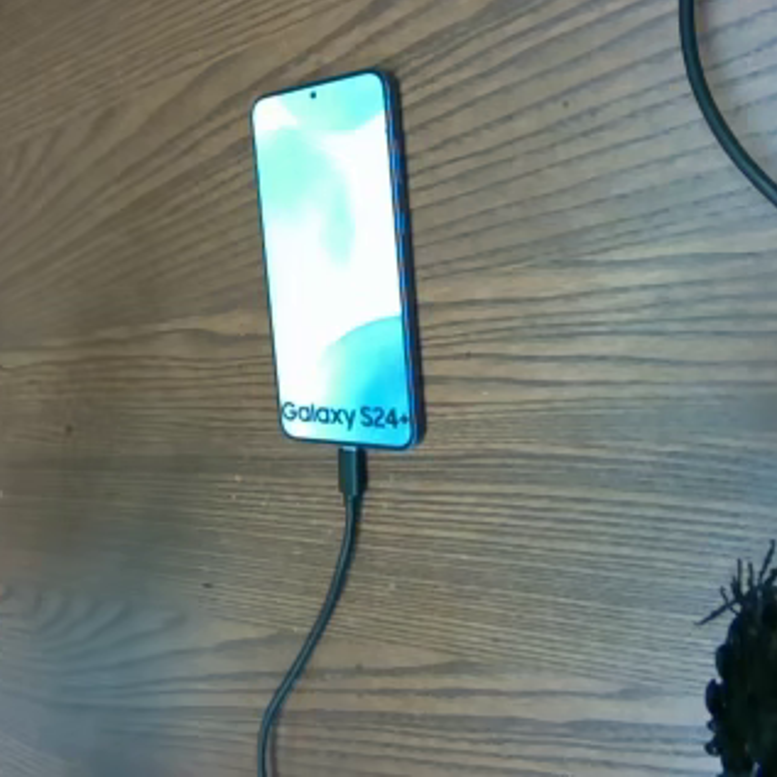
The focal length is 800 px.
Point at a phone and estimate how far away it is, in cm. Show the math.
Position in the image: (324, 126)
Opposite edges: (321, 83), (354, 444)
Span in the image = sqrt((354 - 321)**2 + (444 - 83)**2) = 363 px
Actual span ~ 15.8 cm
Distance from the camera = focal length * actual span / span in the image = 800 * 15.8 / 363 = 34.8 cm
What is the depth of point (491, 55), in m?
0.304
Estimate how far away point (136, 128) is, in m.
0.424
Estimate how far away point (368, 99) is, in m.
0.328
